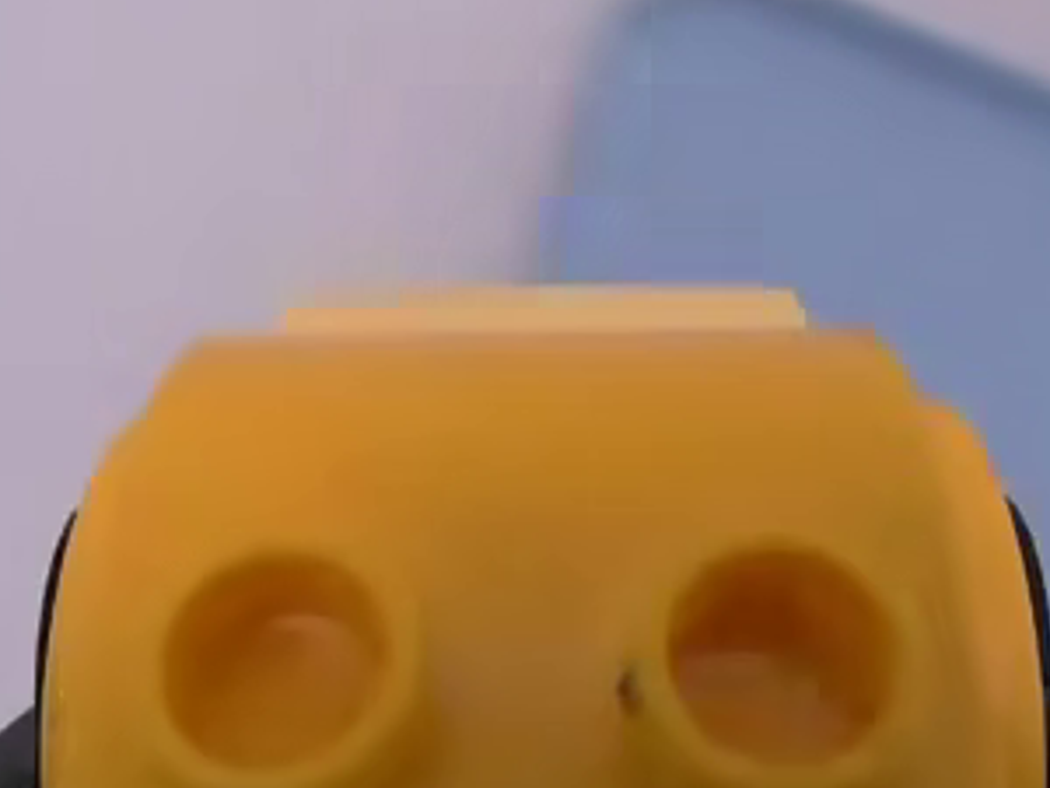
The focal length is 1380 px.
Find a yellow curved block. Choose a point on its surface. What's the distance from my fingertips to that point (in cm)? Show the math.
Where the fingertips would meet: pixel (553, 772), depth ≈ 9.5 cm
Yellow curved block: pixel (544, 709), depth ≈ 6.4 cm
Ahead = object depth - fingertip depth = 6.4 - 9.5 = -3.1 cm
Right of the fingertips ≈ -0.1 cm
Down from the fingertips ≈ -1.4 cm
Straight-line distance = √(ahead² + right² + down²) = √((-3.1)² + (-0.1)² + (-1.4)²) = 3.4 cm
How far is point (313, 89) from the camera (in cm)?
27.7
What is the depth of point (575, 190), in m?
0.28
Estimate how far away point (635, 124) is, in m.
0.29
